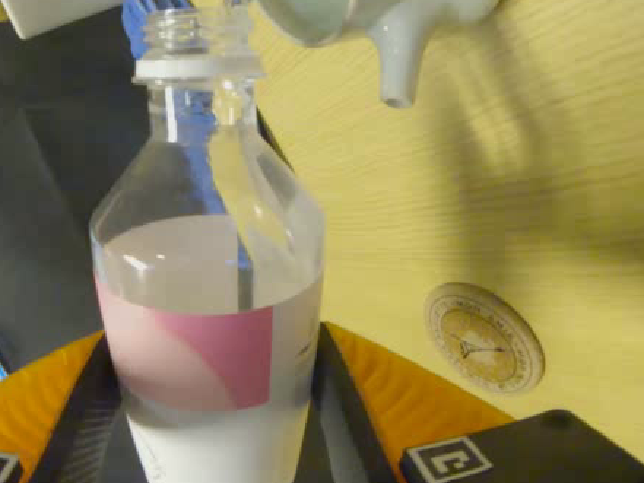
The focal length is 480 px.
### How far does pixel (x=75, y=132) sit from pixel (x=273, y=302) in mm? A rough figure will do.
That's roughly 489 mm.

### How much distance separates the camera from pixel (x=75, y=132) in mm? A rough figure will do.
Pixel (x=75, y=132) sits about 476 mm away.

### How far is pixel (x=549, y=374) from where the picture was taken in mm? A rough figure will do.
The depth is 251 mm.

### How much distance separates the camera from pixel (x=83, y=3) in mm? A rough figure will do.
Roughly 414 mm from the viewpoint.

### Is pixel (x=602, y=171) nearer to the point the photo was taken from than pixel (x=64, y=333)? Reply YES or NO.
YES

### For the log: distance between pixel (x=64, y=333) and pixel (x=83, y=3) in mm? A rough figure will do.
448 mm or so.

